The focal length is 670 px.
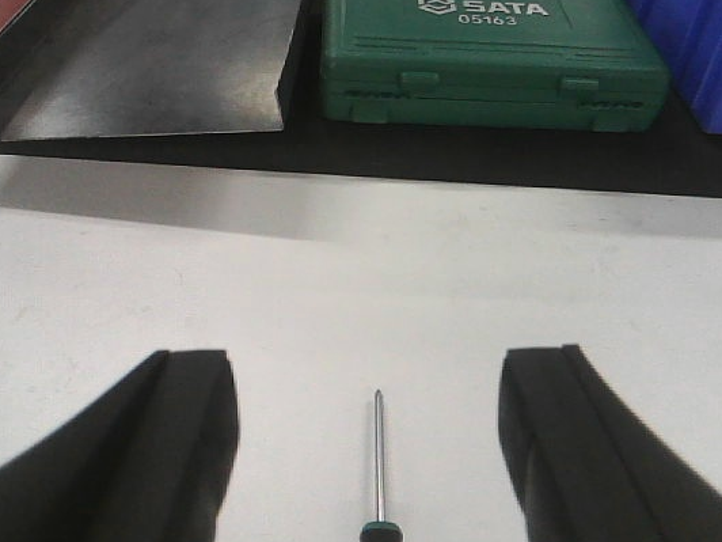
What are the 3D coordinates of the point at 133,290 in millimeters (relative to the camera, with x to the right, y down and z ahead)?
(-189, 15, 562)

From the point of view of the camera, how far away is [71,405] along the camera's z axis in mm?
483

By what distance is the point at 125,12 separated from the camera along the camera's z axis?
0.783 metres

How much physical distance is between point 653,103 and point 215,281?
46.4 centimetres

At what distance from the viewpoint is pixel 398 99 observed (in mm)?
659

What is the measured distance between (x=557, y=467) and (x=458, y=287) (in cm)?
50.2

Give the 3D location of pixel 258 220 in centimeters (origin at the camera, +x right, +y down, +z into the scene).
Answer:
(-9.7, -4.7, 63.0)

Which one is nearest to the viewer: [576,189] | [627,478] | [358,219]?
[627,478]

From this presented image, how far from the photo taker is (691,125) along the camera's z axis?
2.336 ft

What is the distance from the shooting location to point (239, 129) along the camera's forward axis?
0.573 metres

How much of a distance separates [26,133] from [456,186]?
40.9 centimetres

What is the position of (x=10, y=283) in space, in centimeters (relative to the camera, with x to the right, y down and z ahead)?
(-28.8, 0.9, 55.9)

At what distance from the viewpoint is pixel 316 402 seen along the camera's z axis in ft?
1.631

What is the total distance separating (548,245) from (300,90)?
0.303 metres

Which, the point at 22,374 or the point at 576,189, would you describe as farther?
the point at 576,189

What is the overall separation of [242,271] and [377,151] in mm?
198

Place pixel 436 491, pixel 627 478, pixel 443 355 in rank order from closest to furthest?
pixel 627 478, pixel 436 491, pixel 443 355

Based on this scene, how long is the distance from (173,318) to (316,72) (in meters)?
0.333

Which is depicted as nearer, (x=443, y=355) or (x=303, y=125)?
(x=443, y=355)

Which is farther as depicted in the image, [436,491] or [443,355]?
[443,355]

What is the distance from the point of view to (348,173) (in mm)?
686

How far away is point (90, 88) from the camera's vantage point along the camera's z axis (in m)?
0.661

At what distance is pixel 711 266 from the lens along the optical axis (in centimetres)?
62.0
